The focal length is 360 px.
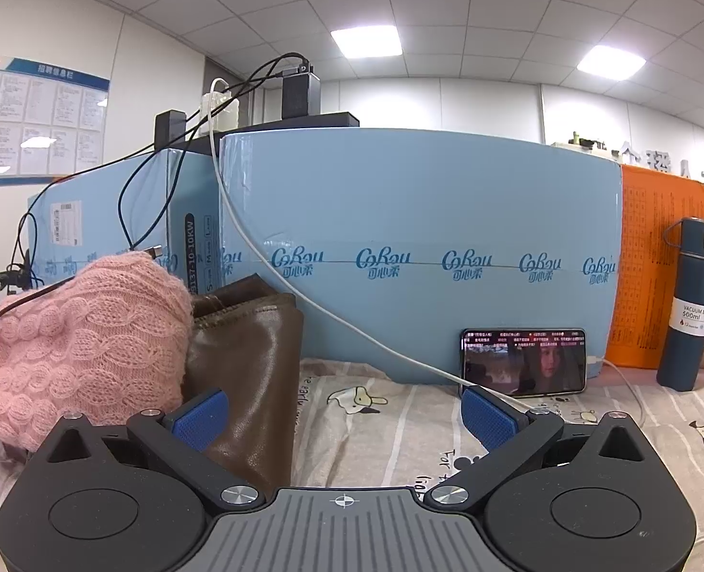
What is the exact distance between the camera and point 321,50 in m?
2.974

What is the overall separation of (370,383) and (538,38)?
11.032 ft

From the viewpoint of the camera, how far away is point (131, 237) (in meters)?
0.395

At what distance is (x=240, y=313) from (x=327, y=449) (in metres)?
0.135

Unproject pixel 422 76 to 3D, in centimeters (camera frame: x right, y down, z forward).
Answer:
(80.8, -239.2, 353.5)

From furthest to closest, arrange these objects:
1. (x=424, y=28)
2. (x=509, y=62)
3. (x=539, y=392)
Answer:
(x=509, y=62), (x=424, y=28), (x=539, y=392)

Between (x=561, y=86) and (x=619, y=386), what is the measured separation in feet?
13.798

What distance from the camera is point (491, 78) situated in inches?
131.57

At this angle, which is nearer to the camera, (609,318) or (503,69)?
(609,318)

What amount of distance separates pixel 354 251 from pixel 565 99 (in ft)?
13.938

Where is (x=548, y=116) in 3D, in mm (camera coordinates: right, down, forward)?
(2185, -1905, 3240)

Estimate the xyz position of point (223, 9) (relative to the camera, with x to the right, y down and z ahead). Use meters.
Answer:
(-0.978, -2.164, 2.033)

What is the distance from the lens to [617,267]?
1.131 ft

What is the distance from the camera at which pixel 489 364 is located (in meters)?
0.347

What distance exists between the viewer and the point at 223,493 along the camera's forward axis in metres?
0.058

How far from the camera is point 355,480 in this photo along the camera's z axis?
213mm

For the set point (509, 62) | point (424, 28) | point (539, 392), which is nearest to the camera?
point (539, 392)

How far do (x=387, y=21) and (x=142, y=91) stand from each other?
2.038 metres

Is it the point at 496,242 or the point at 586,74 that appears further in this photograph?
the point at 586,74

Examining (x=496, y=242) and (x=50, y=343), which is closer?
(x=50, y=343)

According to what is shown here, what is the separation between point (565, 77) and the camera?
287.6 cm

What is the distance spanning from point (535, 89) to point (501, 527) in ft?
14.638

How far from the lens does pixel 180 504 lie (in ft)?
0.168
